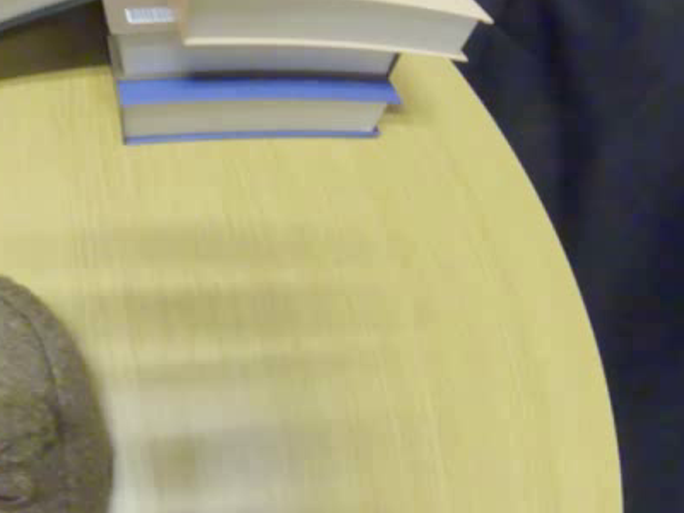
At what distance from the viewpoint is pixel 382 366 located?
0.888ft

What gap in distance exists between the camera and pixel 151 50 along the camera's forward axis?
259mm

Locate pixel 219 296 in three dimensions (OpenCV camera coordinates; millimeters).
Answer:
(-60, 22, 263)

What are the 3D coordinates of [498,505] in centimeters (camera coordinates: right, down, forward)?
(9.4, 13.5, 25.3)

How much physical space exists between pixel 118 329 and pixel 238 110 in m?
0.158

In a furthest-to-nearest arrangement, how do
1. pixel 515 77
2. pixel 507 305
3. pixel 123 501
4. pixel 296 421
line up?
1. pixel 515 77
2. pixel 507 305
3. pixel 296 421
4. pixel 123 501

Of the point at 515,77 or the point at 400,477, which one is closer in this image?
the point at 400,477

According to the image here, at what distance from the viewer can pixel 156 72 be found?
0.273 meters

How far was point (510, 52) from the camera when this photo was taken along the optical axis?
30.17 inches

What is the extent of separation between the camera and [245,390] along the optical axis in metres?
0.241

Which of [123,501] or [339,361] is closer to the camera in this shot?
[123,501]

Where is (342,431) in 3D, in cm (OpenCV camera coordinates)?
(0.4, 9.1, 24.6)

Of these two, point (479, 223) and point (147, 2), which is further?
point (479, 223)

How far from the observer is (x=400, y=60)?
1.416 feet

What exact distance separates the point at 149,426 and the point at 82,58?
28.0 centimetres

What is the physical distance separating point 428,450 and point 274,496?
8.2cm

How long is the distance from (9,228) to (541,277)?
31.9 centimetres

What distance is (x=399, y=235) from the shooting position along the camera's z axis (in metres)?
0.321

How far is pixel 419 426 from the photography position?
26.0 cm

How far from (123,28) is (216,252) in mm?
142

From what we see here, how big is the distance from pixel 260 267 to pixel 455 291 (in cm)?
11.3

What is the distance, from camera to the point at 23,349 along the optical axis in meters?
0.175

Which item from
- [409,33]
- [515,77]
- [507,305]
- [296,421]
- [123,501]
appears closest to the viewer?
[123,501]
